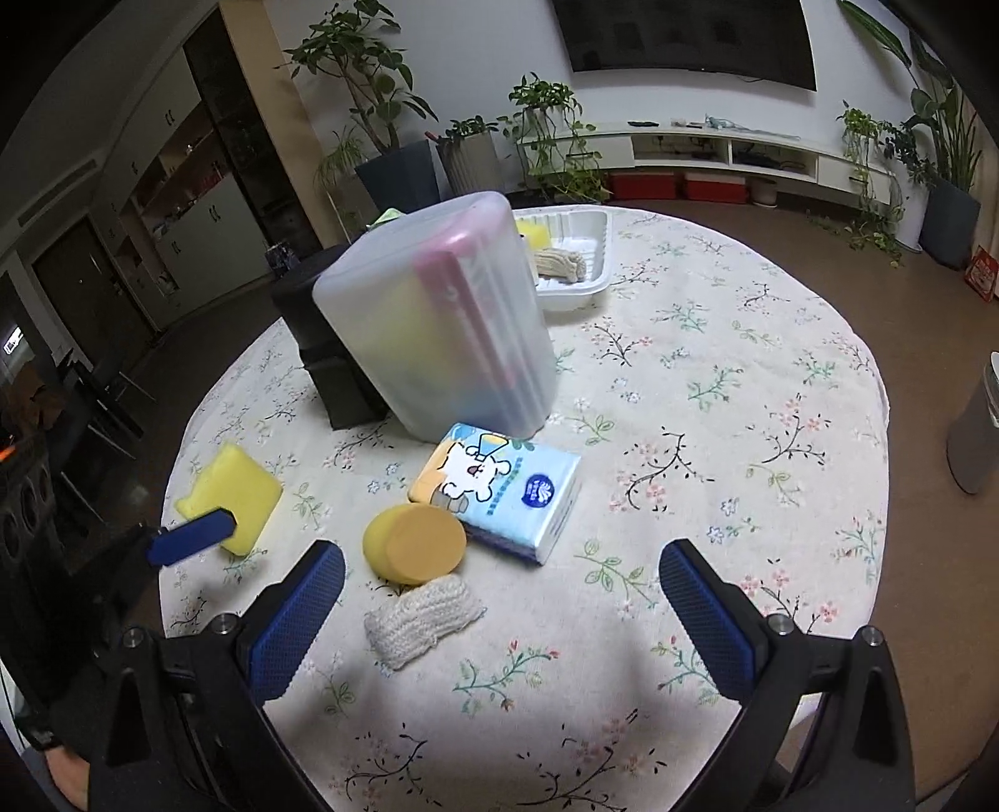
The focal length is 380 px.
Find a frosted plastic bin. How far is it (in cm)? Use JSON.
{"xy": [437, 319], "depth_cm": 16.7}
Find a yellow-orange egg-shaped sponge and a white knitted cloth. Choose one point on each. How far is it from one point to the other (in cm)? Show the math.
Yellow-orange egg-shaped sponge: pixel (416, 544), depth ≈ 16.2 cm
White knitted cloth: pixel (425, 619), depth ≈ 14.9 cm
Difference across the image ≈ 3.1 cm
Depth difference = 16.2 - 14.9 = 1.3 cm
Straight-line distance = √(difference across the image² + depth difference²) = √(3.1² + 1.3²) = 3.4 cm
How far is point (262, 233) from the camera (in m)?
2.090
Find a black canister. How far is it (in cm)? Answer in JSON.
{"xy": [325, 356], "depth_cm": 23.7}
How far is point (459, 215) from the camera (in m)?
0.159
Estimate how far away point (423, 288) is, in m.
0.157
